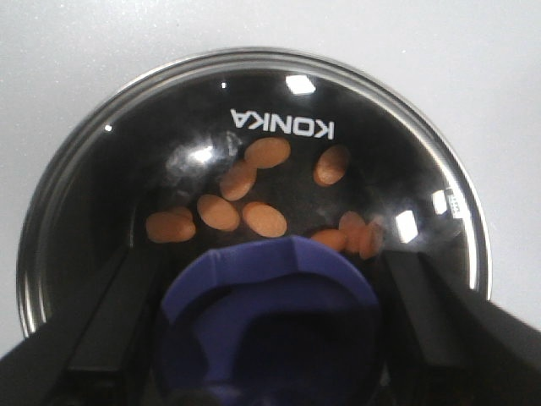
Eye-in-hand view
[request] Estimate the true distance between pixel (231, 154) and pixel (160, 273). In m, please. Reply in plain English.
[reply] The distance from pixel (231, 154) to pixel (160, 273) is 0.131m.
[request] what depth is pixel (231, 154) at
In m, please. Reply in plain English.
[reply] The distance between the lens and pixel (231, 154) is 0.226m.
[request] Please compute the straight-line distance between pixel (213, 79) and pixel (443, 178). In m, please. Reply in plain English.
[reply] Pixel (213, 79) and pixel (443, 178) are 0.094m apart.
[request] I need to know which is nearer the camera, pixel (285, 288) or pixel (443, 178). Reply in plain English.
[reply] In the depth comparison of pixel (285, 288) and pixel (443, 178), the closer one is pixel (285, 288).
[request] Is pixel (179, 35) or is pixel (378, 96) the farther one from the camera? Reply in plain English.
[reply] In this photo, of pixel (179, 35) and pixel (378, 96), the more distant one is pixel (179, 35).
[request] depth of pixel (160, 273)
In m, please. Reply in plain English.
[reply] Pixel (160, 273) is at a depth of 0.101m.
